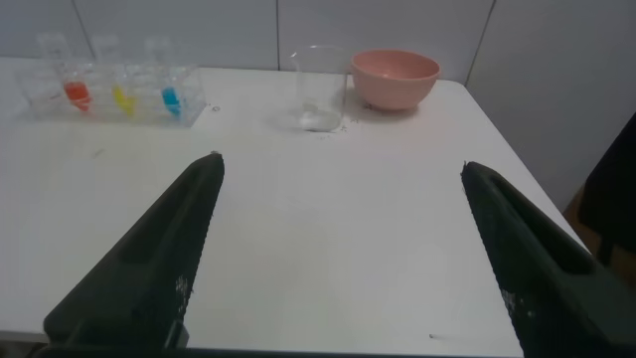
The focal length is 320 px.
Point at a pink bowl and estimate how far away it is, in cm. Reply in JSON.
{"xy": [402, 66], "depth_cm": 59.1}
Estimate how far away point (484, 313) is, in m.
0.27
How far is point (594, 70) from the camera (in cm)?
65.4
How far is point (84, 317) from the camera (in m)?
0.06
